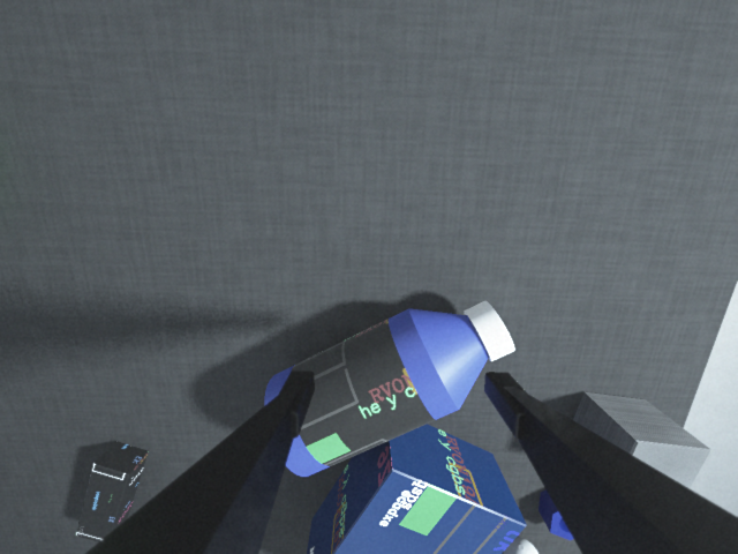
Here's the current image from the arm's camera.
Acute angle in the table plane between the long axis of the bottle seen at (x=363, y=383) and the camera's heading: 65 degrees
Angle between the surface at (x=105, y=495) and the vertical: 90 degrees
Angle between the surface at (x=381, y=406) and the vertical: 79 degrees
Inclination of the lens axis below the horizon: 74 degrees
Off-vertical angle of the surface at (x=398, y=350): 39 degrees
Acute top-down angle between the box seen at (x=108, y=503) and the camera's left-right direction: 66 degrees
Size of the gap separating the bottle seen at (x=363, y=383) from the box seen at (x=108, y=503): 0.126m
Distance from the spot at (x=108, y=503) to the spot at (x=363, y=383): 0.213m
